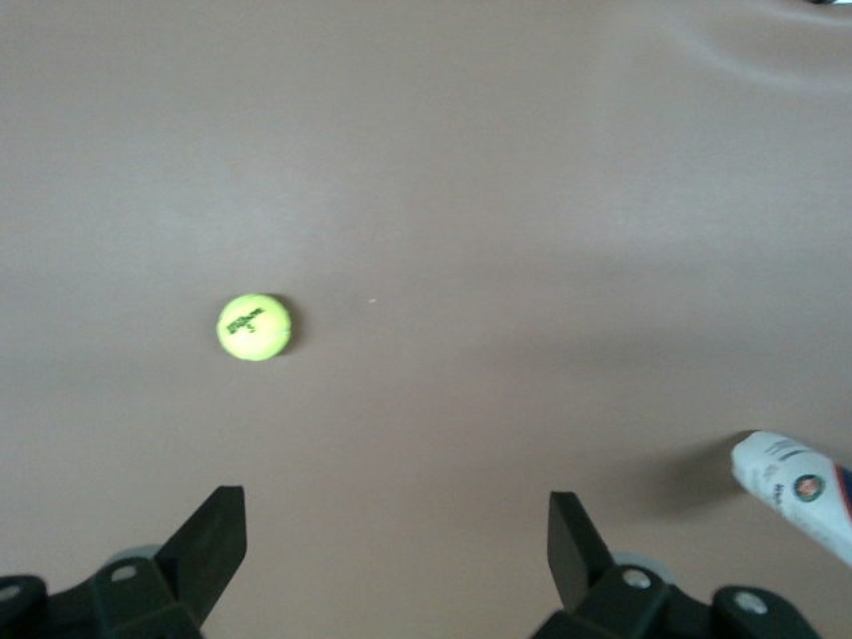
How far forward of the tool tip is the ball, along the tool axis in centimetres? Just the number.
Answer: 34.4
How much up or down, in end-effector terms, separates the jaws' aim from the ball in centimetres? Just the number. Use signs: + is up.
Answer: +3.1
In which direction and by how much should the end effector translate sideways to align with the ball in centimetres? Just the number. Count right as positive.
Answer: -16.3
